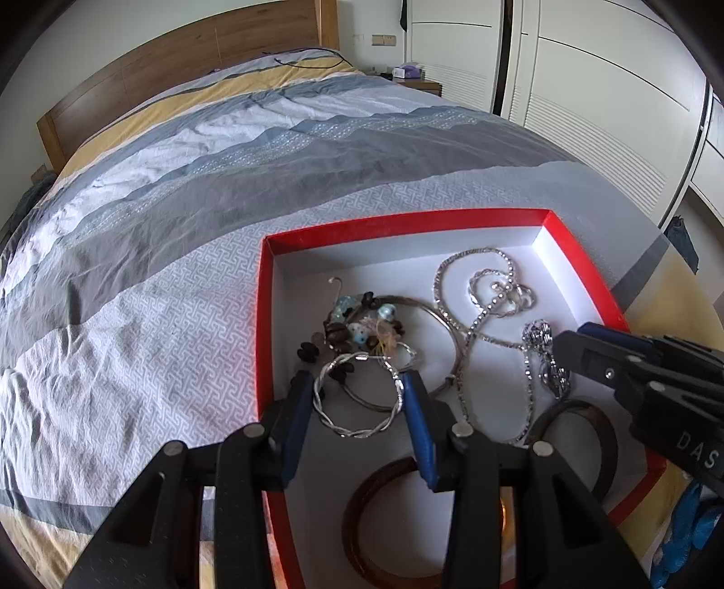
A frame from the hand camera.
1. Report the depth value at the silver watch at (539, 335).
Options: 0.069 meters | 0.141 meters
0.141 meters
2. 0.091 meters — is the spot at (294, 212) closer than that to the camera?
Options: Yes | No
No
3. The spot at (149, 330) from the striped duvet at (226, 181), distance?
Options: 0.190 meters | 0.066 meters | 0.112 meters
0.190 meters
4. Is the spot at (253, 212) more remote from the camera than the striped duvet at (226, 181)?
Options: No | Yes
No
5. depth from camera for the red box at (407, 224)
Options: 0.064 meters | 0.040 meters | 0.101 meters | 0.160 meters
0.160 meters
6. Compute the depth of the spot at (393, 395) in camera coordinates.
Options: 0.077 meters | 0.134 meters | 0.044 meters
0.134 meters
